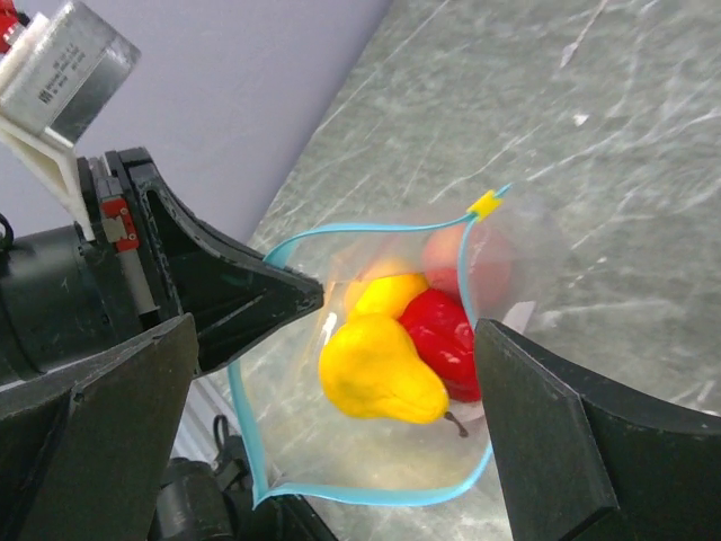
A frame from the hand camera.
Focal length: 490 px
Query: the depth at the spot at pixel (x=543, y=278)?
Result: Around 40.7 centimeters.
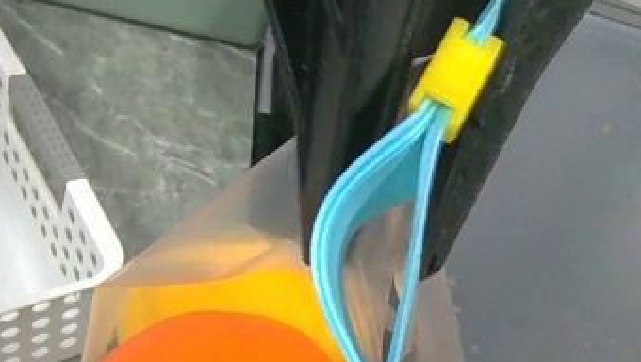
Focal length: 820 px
Query: the depth at the spot at pixel (x=626, y=200)?
Result: Around 70.0 centimeters.
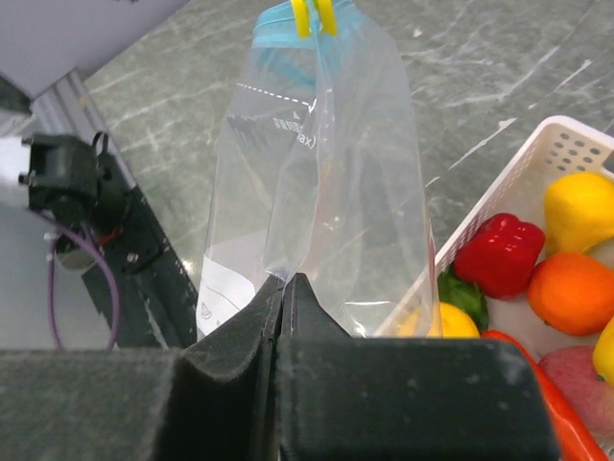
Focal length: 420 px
Query: the depth at the spot at pixel (x=607, y=248)?
Result: Around 41.5 centimeters.
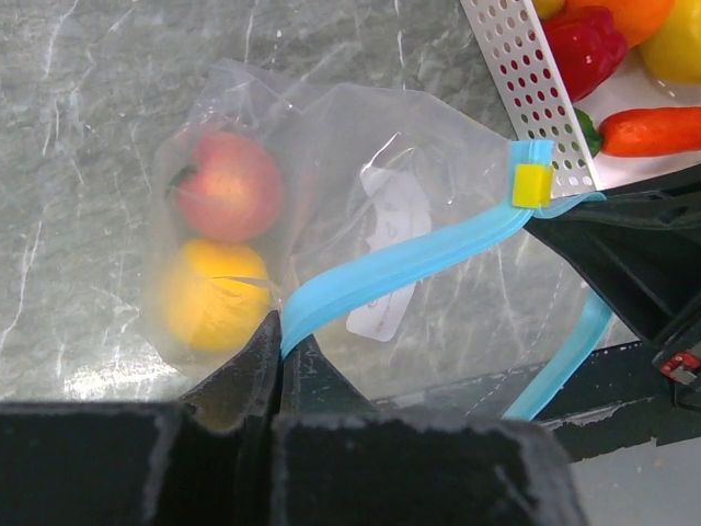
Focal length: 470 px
Query: the depth at the spot at pixel (x=282, y=172)?
Result: Around 38.5 centimeters.
